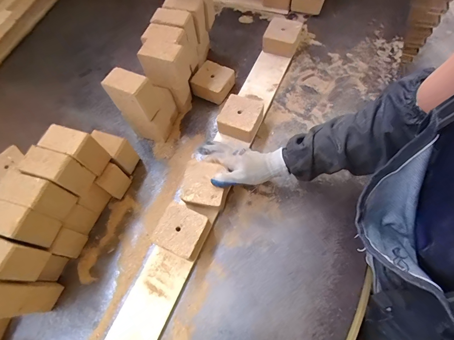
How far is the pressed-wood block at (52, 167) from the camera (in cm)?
49.4
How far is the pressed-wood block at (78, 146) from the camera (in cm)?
51.2
